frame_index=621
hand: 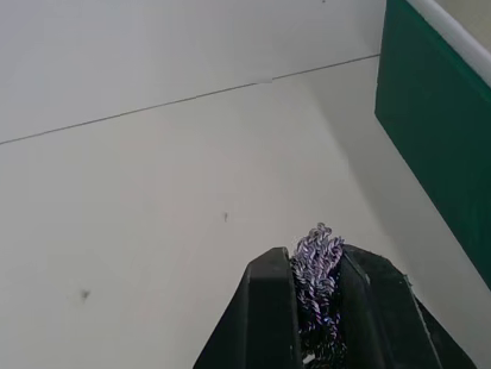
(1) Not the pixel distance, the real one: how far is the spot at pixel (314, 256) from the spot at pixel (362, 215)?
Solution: About 92 mm.
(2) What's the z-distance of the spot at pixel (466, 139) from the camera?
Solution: About 143 mm.
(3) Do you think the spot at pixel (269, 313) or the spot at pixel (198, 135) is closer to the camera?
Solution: The spot at pixel (269, 313).
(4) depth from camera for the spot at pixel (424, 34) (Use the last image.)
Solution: About 156 mm.
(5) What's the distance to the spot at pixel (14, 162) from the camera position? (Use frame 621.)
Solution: About 226 mm.
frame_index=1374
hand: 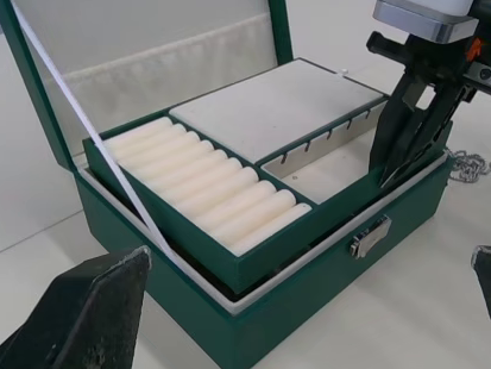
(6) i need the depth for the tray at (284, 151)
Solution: About 306 mm.
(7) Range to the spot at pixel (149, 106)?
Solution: About 361 mm.
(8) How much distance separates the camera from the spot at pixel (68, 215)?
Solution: About 376 mm.
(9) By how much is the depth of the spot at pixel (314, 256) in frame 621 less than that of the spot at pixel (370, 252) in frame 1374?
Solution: 222 mm.
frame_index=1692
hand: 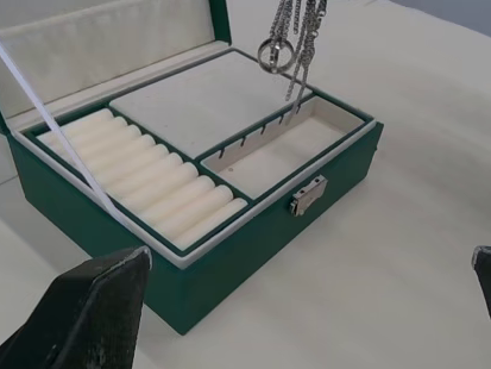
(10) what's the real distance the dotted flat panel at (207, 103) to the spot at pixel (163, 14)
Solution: About 92 mm.
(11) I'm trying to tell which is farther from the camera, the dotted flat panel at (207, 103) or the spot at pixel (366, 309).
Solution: The dotted flat panel at (207, 103).
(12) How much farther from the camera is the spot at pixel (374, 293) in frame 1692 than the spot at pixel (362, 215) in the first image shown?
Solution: 133 mm.
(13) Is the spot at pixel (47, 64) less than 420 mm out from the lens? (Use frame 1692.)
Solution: Yes.
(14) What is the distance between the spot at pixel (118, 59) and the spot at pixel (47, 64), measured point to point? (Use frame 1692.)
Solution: About 59 mm.
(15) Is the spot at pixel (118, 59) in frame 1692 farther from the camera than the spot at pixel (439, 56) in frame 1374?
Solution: Yes.
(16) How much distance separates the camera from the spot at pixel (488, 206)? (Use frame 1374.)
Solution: About 385 mm.
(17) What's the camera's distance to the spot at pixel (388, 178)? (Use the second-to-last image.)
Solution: About 293 mm.
